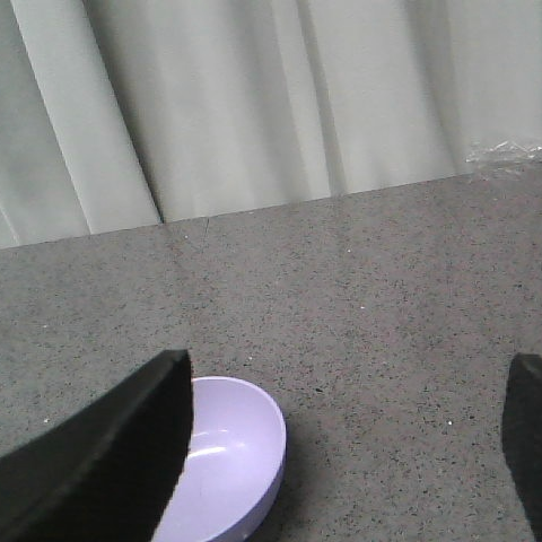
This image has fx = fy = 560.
- The bowl: how do the jaws need to move on all three axes to get there? (Unit: millimeters)
- Left by 84 mm; down by 219 mm; forward by 209 mm
